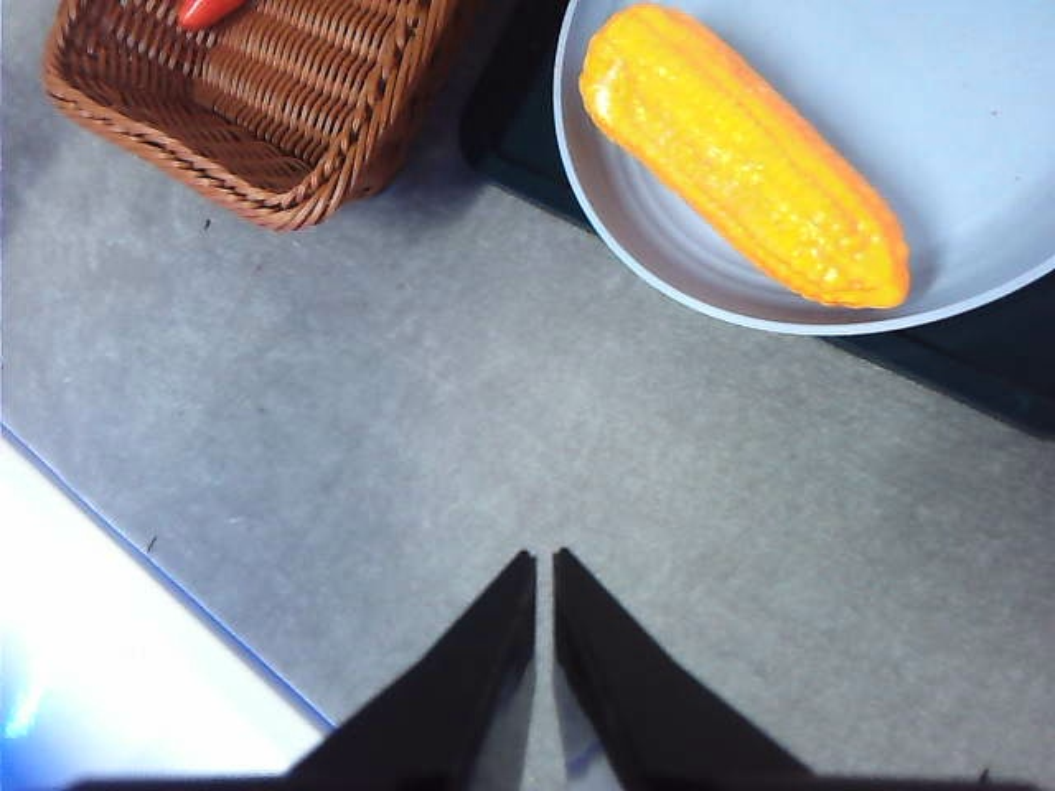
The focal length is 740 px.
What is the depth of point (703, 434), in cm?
26.9
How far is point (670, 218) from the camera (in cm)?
27.3
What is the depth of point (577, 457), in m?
0.285
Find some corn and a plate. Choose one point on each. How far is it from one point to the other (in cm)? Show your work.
Corn: at (742, 152), depth ≈ 23.0 cm
Plate: at (973, 99), depth ≈ 24.9 cm
Gap across the image ≈ 8.5 cm
Depth gap = 24.9 - 23.0 = 1.9 cm
Distance = √(gap across the image² + depth gap²) = √(8.5² + 1.9²) = 8.7 cm
